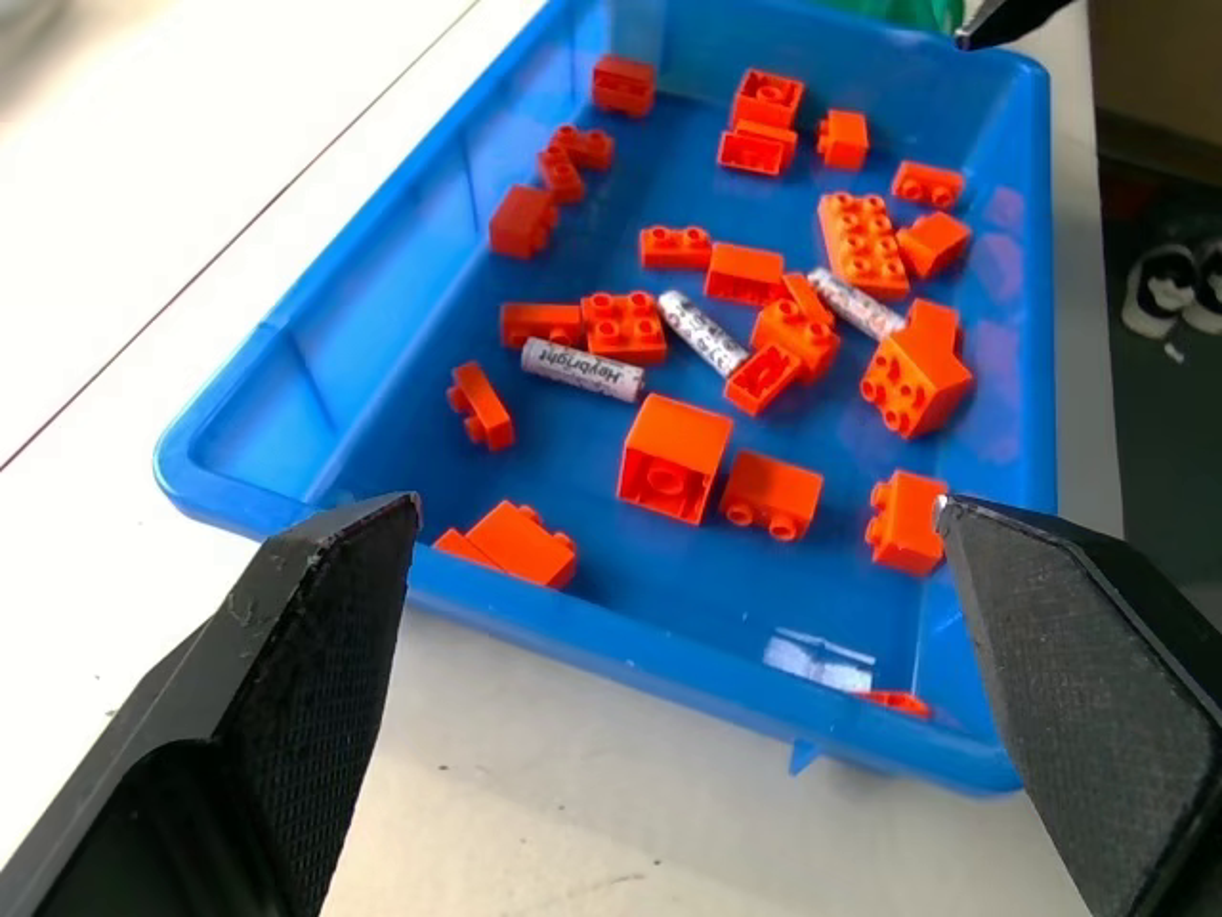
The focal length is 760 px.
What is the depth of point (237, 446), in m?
0.207
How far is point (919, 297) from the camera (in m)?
0.325
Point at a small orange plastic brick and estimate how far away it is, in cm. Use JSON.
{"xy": [676, 440], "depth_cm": 23.4}
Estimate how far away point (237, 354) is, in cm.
20.7
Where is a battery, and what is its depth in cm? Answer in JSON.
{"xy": [554, 362], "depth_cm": 27.2}
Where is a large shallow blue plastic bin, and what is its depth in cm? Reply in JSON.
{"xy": [739, 625], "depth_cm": 23.1}
